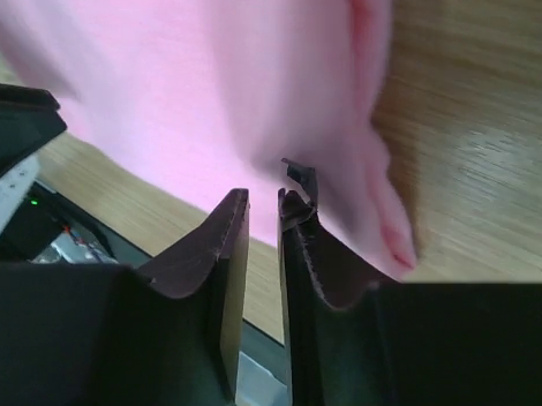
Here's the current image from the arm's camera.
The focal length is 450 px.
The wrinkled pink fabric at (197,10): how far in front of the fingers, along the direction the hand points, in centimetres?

Approximately 3.4 cm

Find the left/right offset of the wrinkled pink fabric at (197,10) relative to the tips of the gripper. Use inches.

0.7 in to the left

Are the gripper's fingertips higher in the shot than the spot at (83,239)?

Yes

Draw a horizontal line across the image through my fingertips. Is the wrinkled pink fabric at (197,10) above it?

Yes

